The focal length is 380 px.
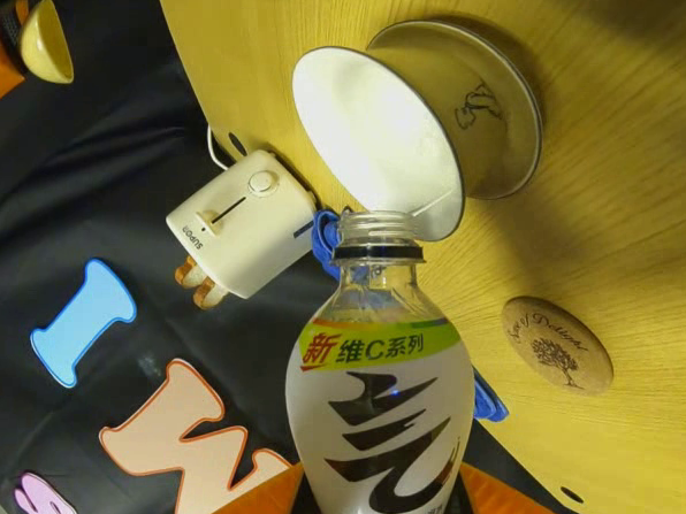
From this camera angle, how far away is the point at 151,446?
0.56m

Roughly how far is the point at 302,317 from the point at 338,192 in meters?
0.36

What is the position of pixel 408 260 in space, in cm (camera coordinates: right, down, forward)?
(1.9, 0.1, 10.7)

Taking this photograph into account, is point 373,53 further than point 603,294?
No

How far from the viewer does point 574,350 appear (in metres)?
0.18

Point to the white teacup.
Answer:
(375, 135)

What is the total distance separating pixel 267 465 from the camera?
0.55 m

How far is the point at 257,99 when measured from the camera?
356 mm

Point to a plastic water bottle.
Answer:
(380, 416)

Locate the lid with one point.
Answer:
[47, 39]

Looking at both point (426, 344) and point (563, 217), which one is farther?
point (563, 217)

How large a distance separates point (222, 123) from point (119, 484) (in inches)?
32.23

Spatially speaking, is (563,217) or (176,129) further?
(176,129)

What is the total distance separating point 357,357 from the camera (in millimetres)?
87

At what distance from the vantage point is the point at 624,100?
8.0 centimetres

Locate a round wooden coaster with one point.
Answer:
(557, 345)

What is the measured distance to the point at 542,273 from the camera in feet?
0.58

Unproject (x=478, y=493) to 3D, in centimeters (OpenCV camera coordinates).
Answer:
(4.2, 8.4, 8.7)

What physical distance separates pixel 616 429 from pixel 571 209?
0.22 meters

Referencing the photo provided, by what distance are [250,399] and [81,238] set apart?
53.5 cm

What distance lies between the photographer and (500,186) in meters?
0.14
